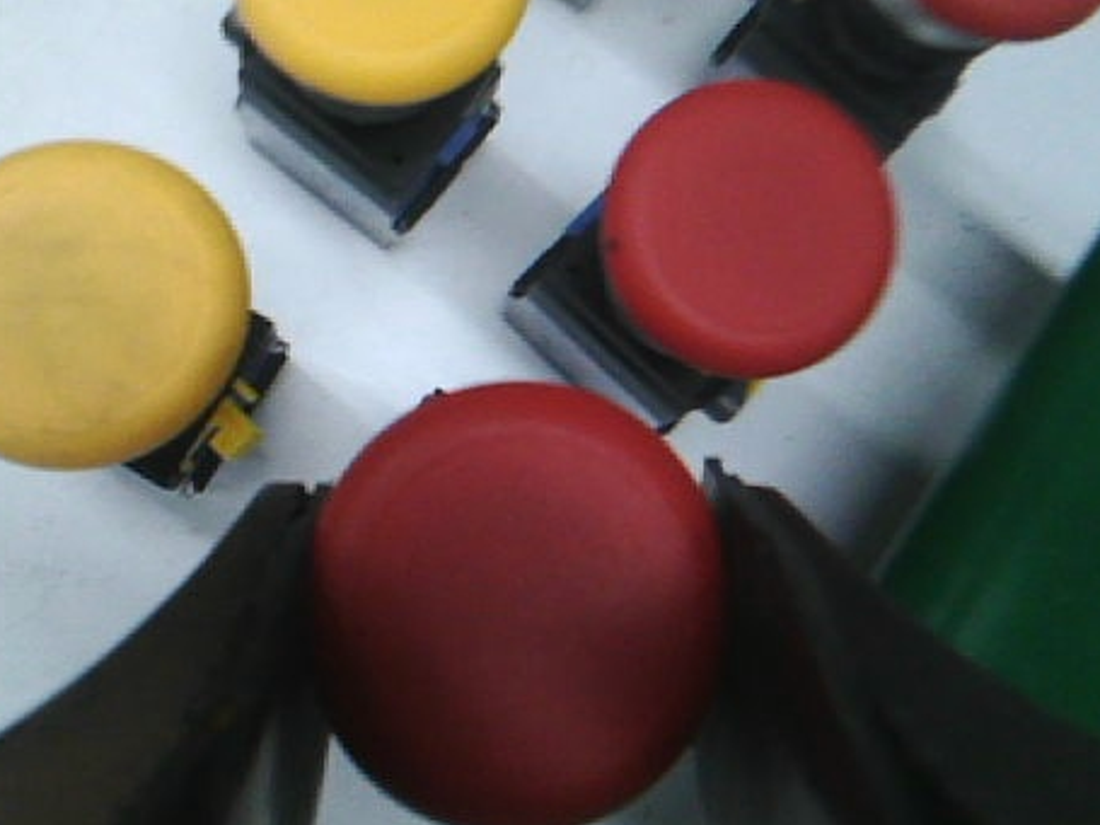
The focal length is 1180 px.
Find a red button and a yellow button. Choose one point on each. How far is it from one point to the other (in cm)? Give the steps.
Red button: pixel (520, 557), depth: about 10.6 cm
Yellow button: pixel (76, 296), depth: about 13.5 cm
Difference across the image: about 5.5 cm
Depth difference = 13.5 - 10.6 = 2.9 cm
Total distance = sqrt(difference across the image^2 + depth difference^2) = sqrt(5.5^2 + 2.9^2) = 6.2 cm
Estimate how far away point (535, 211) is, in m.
0.22
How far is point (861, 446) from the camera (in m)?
0.22
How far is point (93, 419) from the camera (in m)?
0.13
